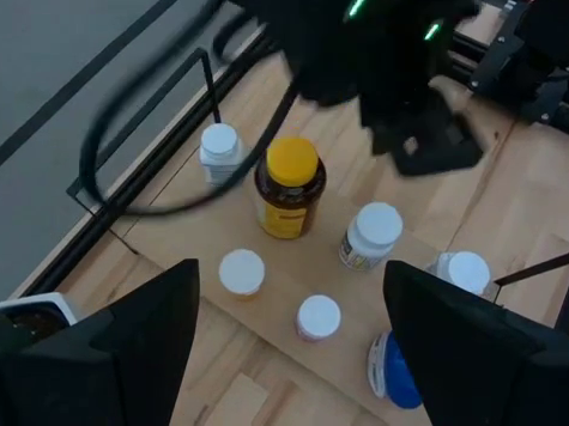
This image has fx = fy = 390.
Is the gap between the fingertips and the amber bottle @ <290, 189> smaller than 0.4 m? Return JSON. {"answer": true}
